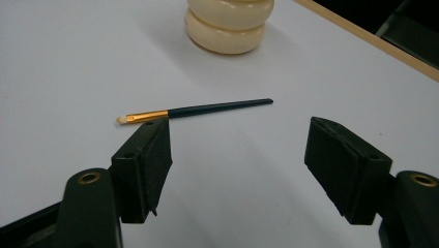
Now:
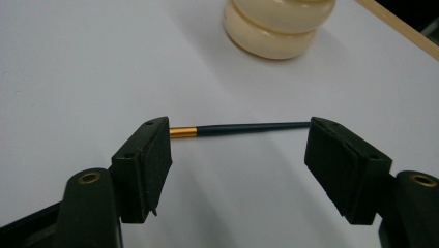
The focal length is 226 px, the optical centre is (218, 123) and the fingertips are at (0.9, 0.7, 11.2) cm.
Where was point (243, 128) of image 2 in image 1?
[210, 108]
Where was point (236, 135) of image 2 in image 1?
[204, 115]
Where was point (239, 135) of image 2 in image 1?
[207, 114]
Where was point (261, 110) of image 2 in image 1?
[225, 93]
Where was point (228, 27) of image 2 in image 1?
[189, 31]
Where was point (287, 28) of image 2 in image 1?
[237, 25]
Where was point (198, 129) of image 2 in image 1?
[169, 112]
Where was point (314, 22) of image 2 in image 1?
[260, 17]
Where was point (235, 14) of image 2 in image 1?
[193, 19]
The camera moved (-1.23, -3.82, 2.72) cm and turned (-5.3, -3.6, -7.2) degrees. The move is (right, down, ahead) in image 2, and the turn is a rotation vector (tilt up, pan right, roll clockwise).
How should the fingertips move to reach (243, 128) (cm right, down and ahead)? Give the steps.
In image 1: (210, 108)
Lens distortion: small
With the camera's turn undone = (210, 108) rotated by (5.3, 3.6, 7.2) degrees = (227, 87)
Parallax in y = 87 - 128 = -41 px
Pixels from centre = 87 - 123 = -36 px
Depth = (focal length * move down - pixels from centre * move ahead) / parallax = (226 * (-3.82) - (-36) * 2.72) / (-41) = (-863.32 - (-97.92)) / (-41) = -765.4 / (-41) = 18.7 cm
Right of the camera = (x - centre x) * depth / focal length = (243 - 218) * 18.7 / 226 = 2.1 cm
Down from the camera = (y - centre y) * depth / focal length = (128 - 123) * 18.7 / 226 = 0.4 cm
Offset = (right, down, depth) - fingertips = (2.1, 0.4, 18.7) - (0.9, 0.7, 11.2) = (1.2, -0.3, 7.5) cm
Would the fingertips close on that exact spot? no
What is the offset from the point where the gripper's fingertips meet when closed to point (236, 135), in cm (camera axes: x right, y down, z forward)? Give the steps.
In image 1: (204, 115)
Lens distortion: small
With the camera's turn undone = (204, 115) rotated by (5.3, 3.6, 7.2) degrees = (221, 93)
Parallax in y = 93 - 135 = -42 px
Pixels from centre = 93 - 123 = -30 px
Depth = (focal length * move down - pixels from centre * move ahead) / parallax = (226 * (-3.82) - (-30) * 2.72) / (-42) = (-863.32 - (-81.6)) / (-42) = -781.72 / (-42) = 18.6 cm
Right of the camera = (x - centre x) * depth / focal length = (236 - 218) * 18.6 / 226 = 1.5 cm
Down from the camera = (y - centre y) * depth / focal length = (135 - 123) * 18.6 / 226 = 1.0 cm
Offset = (right, down, depth) - fingertips = (1.5, 1.0, 18.6) - (0.9, 0.7, 11.2) = (0.6, 0.3, 7.4) cm
Would the fingertips close on that exact spot? no
